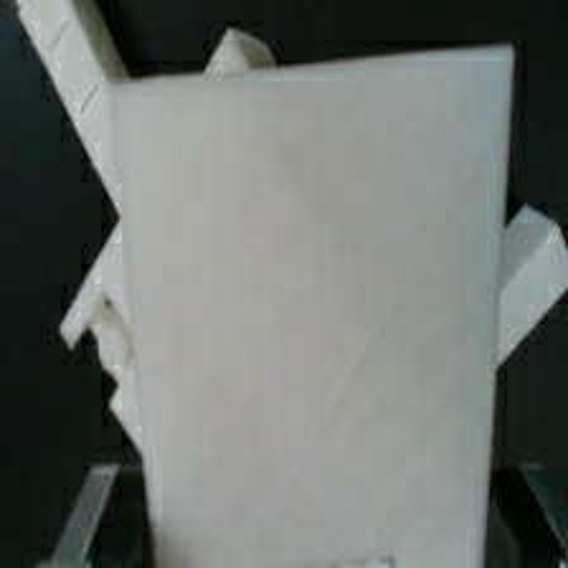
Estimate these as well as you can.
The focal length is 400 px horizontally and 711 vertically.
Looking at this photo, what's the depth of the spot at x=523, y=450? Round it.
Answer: It's 25cm away.
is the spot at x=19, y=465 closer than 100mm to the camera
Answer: Nope.
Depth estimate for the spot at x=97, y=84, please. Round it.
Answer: Roughly 20cm.
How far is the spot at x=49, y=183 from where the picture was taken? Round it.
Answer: Its depth is about 23cm.
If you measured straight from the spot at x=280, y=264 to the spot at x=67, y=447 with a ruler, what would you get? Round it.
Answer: Around 24cm, point to point.
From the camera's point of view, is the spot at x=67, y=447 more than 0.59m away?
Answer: Nope.
